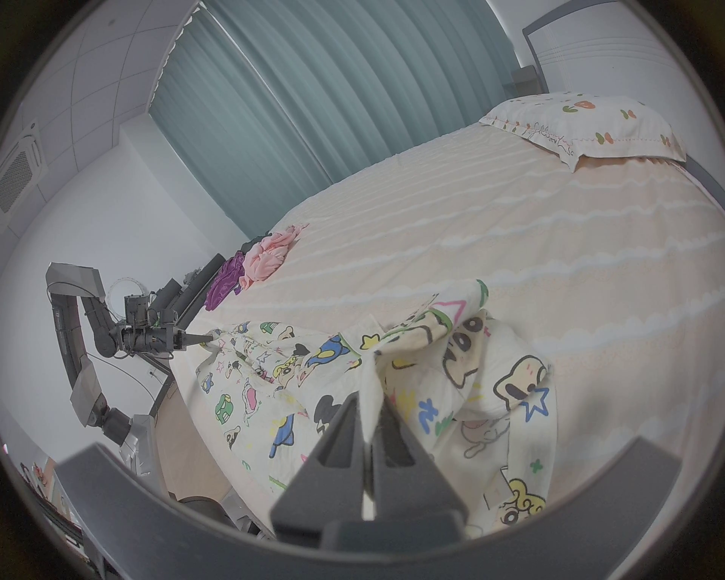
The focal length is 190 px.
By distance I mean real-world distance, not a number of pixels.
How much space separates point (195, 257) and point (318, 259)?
2609 millimetres

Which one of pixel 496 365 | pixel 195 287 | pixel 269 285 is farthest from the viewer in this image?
pixel 195 287

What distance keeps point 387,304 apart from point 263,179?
7.218ft

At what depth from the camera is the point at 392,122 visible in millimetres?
1114

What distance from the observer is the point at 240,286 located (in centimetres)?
66.2

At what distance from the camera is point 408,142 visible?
1197mm

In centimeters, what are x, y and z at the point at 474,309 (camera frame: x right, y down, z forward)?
(6.4, 1.0, 10.1)

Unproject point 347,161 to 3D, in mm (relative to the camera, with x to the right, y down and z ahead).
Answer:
(-123, -1063, 1437)

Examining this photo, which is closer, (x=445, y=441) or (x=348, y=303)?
(x=445, y=441)

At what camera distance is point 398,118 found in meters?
1.08

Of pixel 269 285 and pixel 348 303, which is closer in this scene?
pixel 348 303

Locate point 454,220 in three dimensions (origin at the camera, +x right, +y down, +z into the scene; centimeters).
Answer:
(13.9, -10.5, 26.9)

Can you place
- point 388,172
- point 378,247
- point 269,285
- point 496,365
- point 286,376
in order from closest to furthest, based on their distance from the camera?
point 496,365 < point 286,376 < point 378,247 < point 269,285 < point 388,172

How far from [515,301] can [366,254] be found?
240mm

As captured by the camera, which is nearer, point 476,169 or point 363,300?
point 363,300

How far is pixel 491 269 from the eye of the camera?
0.18 metres

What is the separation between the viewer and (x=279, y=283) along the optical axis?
472 millimetres

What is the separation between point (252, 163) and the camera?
1619 millimetres

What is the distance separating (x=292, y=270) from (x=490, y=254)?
0.43m

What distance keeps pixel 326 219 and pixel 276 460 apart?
667 millimetres

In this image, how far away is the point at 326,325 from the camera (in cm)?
26.3

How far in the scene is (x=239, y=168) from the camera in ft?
5.54

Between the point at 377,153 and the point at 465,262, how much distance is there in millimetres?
1512
